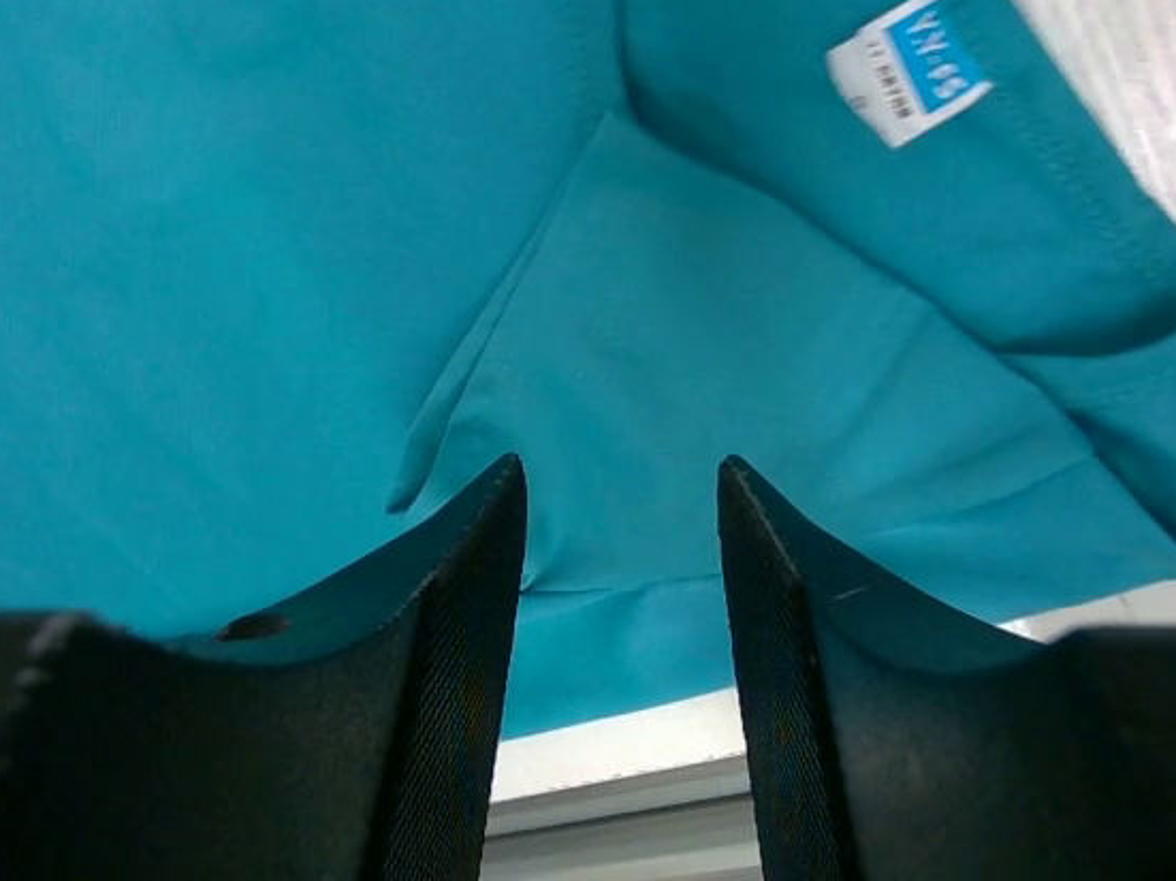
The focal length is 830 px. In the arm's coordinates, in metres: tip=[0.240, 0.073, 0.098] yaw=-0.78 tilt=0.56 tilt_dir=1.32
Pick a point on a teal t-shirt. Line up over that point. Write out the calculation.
Teal t-shirt: at (357, 171)
Spot straight below the gripper: (718, 316)
Offset right in the image: about -0.102 m
Offset up in the image: about 0.034 m
Image right, in the arm's axes = (cos(yaw), sin(yaw)) = (cos(-0.78), sin(-0.78)) = (0.711, -0.703)
Image up, in the arm's axes = (-sin(yaw), cos(yaw)) = (0.703, 0.711)
Move = offset right * image right + offset up * image up = -0.102 * (0.711, -0.703) + 0.034 * (0.703, 0.711) = (-0.049, 0.096) m
Target = tip + move = (0.240, 0.073) + (-0.049, 0.096) = (0.191, 0.169) m
Distance to move = sqrt((-0.049)^2 + 0.096^2) = 0.108 m
Lined up already (within 0.02 m)? 0.108 >= 0.02, so no
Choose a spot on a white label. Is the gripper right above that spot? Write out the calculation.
White label: at (903, 71)
Spot straight below the gripper: (718, 316)
Offset right in the image: about 0.040 m
Offset up in the image: about 0.062 m
Image right, in the arm's axes = (cos(yaw), sin(yaw)) = (cos(-0.78), sin(-0.78)) = (0.711, -0.703)
Image up, in the arm's axes = (-sin(yaw), cos(yaw)) = (0.703, 0.711)
Move = offset right * image right + offset up * image up = 0.040 * (0.711, -0.703) + 0.062 * (0.703, 0.711) = (0.072, 0.016) m
Target = tip + move = (0.240, 0.073) + (0.072, 0.016) = (0.312, 0.089) m
Distance to move = sqrt(0.072^2 + 0.016^2) = 0.074 m
Lined up (within 0.02 m)? 0.074 >= 0.02, so no
